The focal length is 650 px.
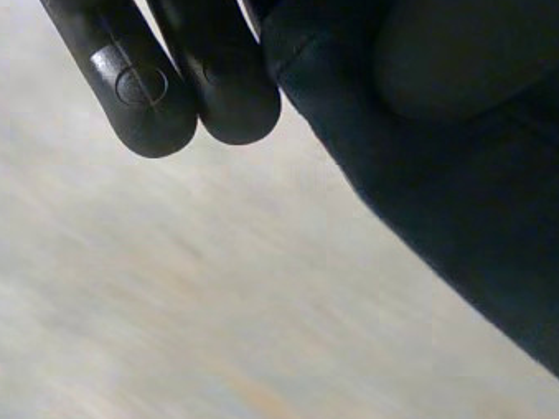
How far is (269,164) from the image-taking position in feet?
2.030

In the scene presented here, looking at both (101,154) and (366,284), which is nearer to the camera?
(366,284)

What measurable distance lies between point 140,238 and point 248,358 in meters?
0.167

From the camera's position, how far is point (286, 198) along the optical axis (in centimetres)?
61.1

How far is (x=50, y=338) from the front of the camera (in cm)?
68.9

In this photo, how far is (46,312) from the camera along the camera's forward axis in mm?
694

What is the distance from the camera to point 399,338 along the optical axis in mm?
549

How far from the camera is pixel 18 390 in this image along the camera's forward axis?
693 mm

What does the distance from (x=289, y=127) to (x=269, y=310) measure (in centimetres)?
17.0

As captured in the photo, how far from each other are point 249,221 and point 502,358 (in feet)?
0.836

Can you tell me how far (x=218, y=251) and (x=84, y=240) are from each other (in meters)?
0.159

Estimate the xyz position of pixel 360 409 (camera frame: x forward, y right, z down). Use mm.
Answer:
(554, 68, 166)

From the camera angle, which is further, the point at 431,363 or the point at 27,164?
the point at 27,164

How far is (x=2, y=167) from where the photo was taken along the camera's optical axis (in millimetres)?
733

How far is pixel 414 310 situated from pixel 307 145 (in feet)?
0.585

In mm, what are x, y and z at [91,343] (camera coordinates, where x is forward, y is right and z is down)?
(673, -185, 132)

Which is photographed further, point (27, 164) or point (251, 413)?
point (27, 164)

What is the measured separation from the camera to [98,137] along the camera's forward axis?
70.9 cm

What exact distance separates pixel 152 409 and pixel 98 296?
4.99 inches

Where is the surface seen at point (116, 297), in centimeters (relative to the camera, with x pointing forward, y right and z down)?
(67.0, -16.1, 8.6)

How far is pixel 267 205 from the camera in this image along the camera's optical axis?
24.29 inches
